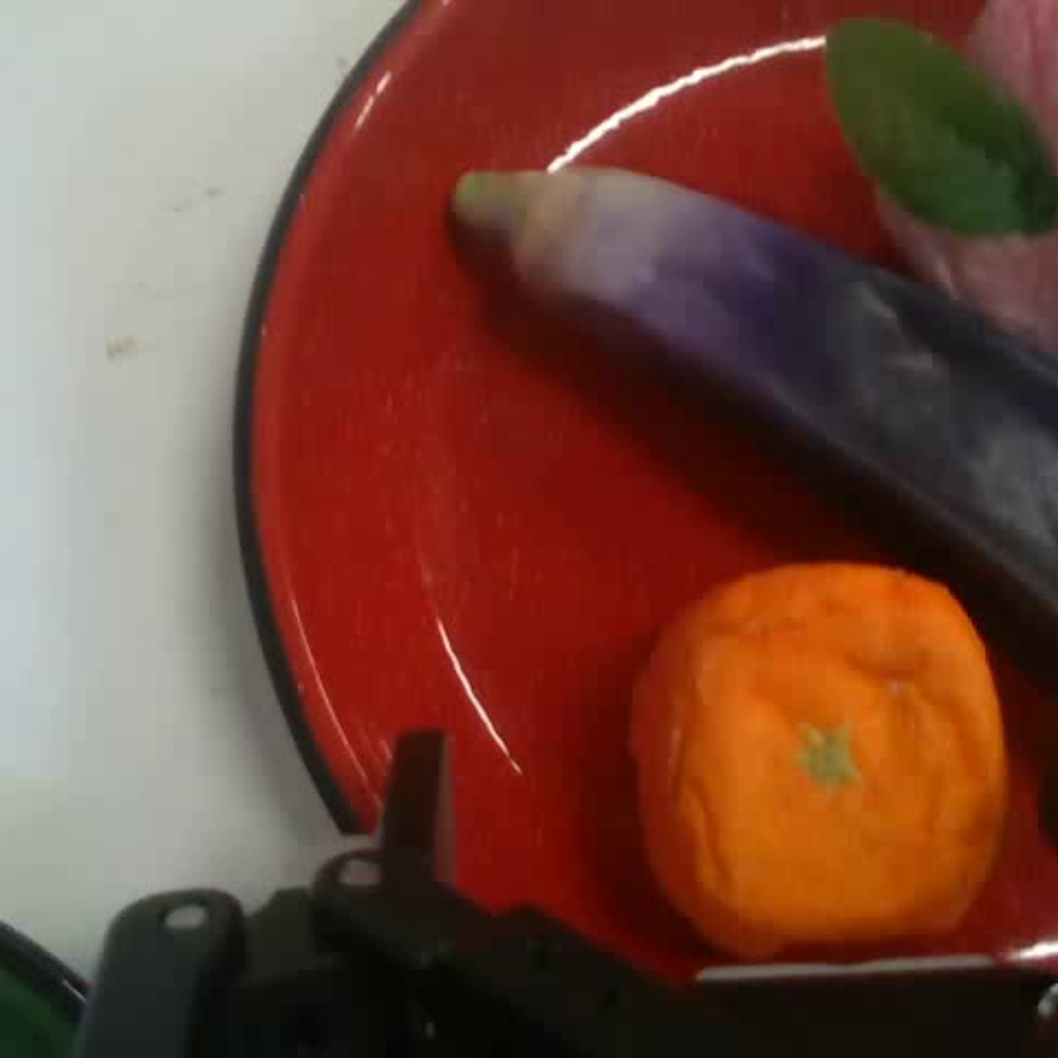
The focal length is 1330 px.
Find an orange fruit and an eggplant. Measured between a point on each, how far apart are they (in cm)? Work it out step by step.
Orange fruit: at (823, 743), depth ≈ 18.9 cm
Eggplant: at (1043, 483), depth ≈ 20.9 cm
Difference across the image ≈ 5.4 cm
Depth difference = 20.9 − 18.9 = 2.0 cm
Total distance = √(difference across the image² + depth difference²) = √(5.4² + 2.0²) = 5.8 cm
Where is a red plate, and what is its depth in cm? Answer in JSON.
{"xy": [488, 505], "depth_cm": 24.6}
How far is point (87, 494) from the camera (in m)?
0.254
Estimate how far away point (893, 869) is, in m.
0.186
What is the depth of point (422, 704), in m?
0.227
